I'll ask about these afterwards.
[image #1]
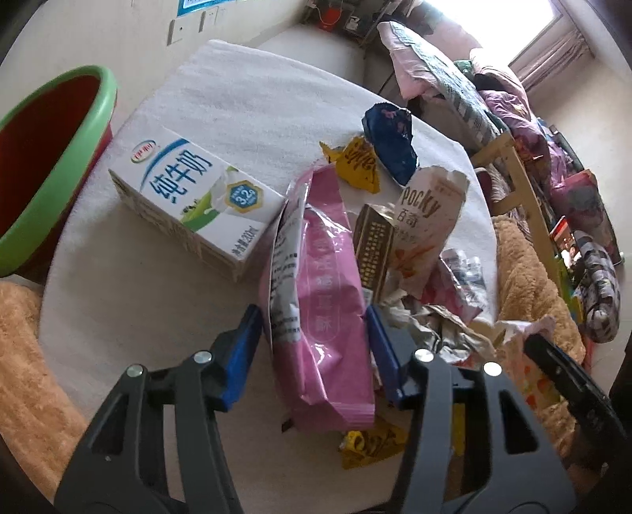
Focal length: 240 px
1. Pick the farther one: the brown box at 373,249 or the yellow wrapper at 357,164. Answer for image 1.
the yellow wrapper
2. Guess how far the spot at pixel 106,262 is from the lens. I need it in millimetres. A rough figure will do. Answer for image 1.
116 mm
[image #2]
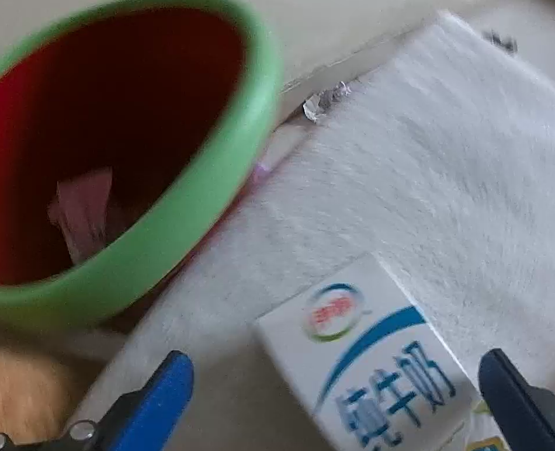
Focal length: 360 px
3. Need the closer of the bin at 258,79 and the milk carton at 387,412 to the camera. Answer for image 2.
the milk carton
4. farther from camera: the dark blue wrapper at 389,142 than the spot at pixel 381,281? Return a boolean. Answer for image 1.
true
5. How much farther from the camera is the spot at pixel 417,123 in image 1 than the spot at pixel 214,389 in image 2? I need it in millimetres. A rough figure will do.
224 mm
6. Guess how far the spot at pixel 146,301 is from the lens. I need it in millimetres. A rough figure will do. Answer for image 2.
153 mm
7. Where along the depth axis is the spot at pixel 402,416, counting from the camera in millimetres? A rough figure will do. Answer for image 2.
94 mm
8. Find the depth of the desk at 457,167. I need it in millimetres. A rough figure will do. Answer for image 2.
182 mm
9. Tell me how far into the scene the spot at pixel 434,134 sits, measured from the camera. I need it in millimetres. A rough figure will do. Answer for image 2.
192 mm
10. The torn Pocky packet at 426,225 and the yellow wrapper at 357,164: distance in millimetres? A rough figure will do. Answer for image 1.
84 mm
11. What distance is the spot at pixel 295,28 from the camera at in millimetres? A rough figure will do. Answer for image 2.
572 mm
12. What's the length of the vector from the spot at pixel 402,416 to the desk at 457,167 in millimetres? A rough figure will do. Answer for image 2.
143 mm
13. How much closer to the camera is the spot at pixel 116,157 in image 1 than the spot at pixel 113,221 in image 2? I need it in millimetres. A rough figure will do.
186 mm
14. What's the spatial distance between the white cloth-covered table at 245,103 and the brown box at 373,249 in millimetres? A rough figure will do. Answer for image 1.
199 mm
